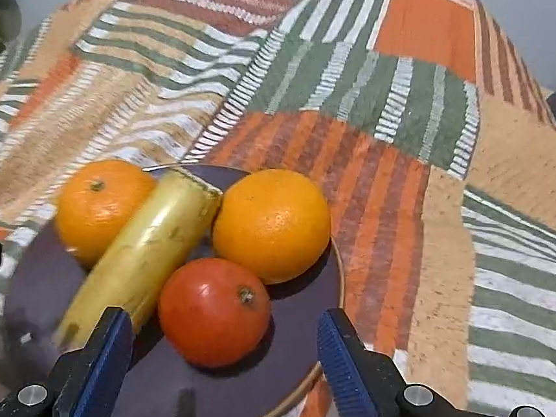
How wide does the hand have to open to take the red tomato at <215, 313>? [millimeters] Around 47 mm
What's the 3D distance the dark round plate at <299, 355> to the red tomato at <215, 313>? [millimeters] Around 46 mm
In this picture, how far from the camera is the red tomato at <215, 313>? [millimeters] Around 160 mm
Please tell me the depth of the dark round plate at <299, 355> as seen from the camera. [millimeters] Around 172 mm
